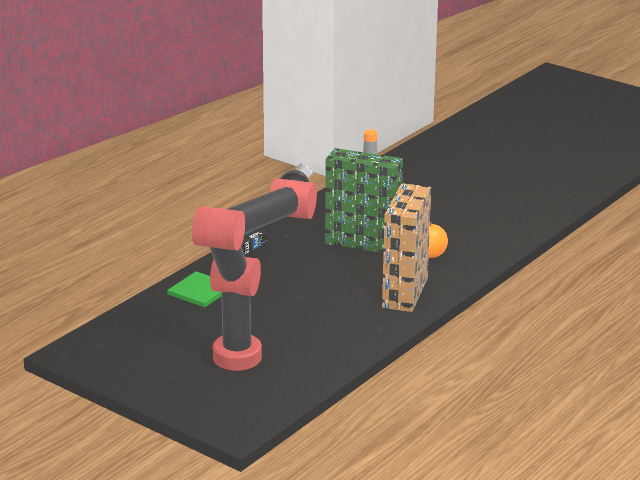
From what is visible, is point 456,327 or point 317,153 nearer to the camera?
point 456,327

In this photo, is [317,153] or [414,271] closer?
[414,271]

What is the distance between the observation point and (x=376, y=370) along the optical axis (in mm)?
3281

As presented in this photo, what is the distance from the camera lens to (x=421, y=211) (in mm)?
3396

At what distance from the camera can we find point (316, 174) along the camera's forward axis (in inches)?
231.01

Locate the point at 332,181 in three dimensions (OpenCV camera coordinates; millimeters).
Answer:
(27, -127, 3632)

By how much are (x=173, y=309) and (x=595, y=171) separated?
1181 millimetres

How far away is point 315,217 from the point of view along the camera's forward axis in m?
3.82

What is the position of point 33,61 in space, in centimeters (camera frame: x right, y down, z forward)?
(-98.8, -61.6, 575.8)

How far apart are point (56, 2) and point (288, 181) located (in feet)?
8.84

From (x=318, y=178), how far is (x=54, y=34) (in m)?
1.04

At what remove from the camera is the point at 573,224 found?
381.5 cm

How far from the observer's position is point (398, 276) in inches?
134.40

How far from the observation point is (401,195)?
3.43 meters

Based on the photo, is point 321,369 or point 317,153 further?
point 317,153

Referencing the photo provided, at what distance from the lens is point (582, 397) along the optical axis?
181.60 inches

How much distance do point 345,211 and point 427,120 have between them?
263.1cm

